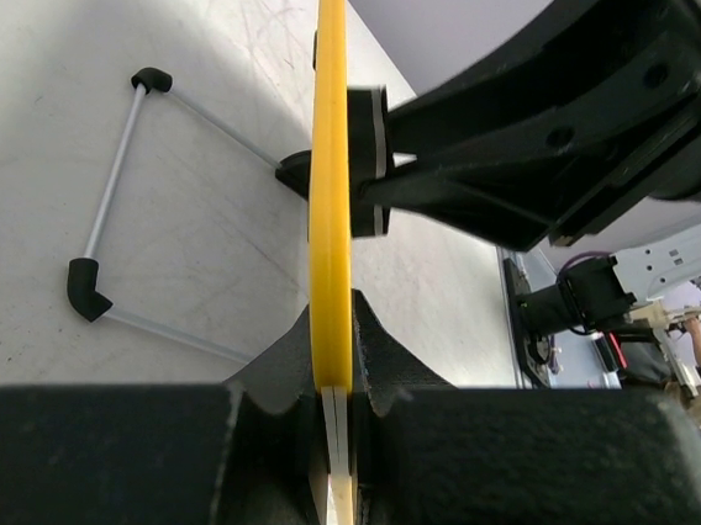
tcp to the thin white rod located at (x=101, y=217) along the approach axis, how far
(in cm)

about 6.5 cm

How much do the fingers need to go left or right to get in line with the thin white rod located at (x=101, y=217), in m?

left by 0.108 m

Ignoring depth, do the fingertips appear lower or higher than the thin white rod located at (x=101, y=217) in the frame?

lower

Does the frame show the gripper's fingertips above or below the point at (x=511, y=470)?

above

